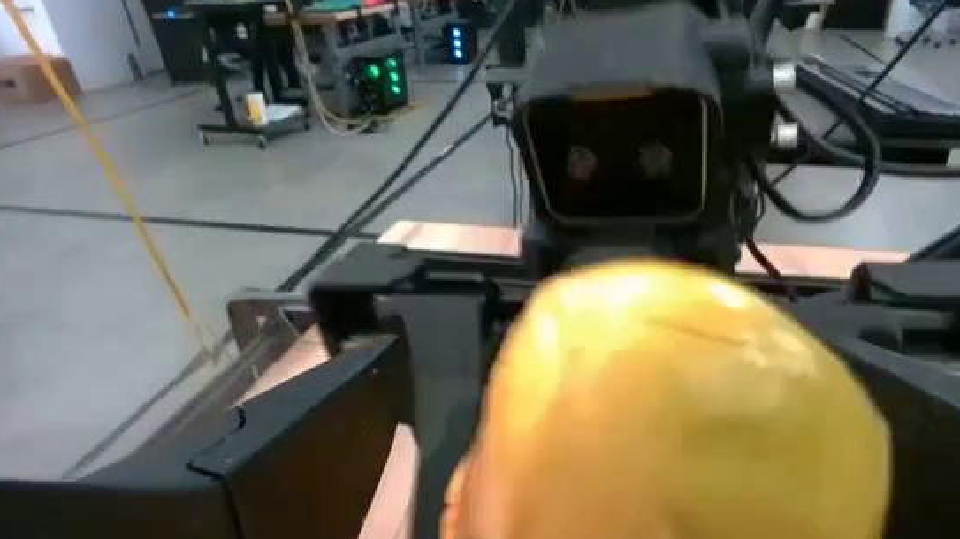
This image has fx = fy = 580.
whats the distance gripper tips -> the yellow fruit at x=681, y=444 4.9 centimeters.
